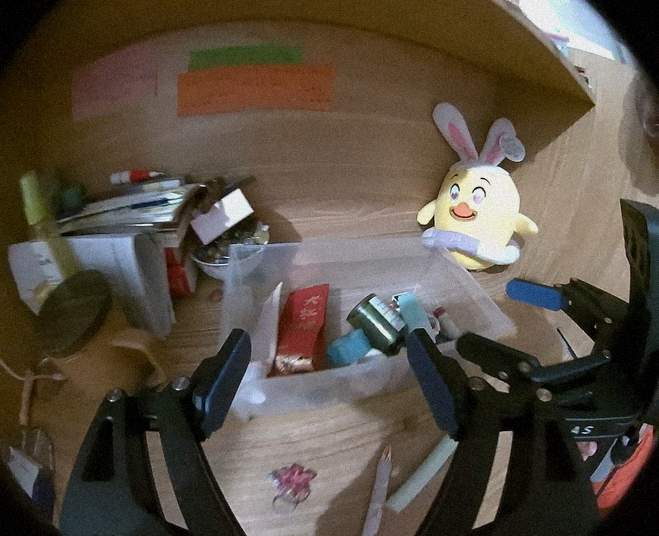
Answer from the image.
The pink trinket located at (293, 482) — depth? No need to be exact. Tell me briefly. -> Depth: 14 centimeters.
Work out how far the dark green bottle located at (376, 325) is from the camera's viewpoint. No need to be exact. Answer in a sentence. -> It's 23 centimeters away.
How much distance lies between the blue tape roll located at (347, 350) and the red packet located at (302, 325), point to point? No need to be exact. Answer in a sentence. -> That's roughly 5 centimeters.
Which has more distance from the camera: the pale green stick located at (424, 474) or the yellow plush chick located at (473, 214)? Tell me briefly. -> The yellow plush chick, I'd say.
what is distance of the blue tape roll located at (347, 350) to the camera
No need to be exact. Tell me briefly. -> Roughly 22 centimeters.
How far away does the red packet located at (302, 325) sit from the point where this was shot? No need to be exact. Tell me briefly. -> Somewhere near 24 centimeters.
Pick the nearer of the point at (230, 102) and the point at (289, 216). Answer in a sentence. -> That's the point at (230, 102).
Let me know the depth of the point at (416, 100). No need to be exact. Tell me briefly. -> Roughly 32 centimeters.
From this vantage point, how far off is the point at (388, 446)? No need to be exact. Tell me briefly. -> 17 centimeters.
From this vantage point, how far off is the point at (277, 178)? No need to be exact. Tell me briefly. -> 34 centimeters.
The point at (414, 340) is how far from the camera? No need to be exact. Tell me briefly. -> Somewhere near 11 centimeters.
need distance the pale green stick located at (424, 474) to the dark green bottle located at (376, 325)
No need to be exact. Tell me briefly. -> ~15 centimeters
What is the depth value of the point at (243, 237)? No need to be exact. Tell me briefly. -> Looks like 30 centimeters.
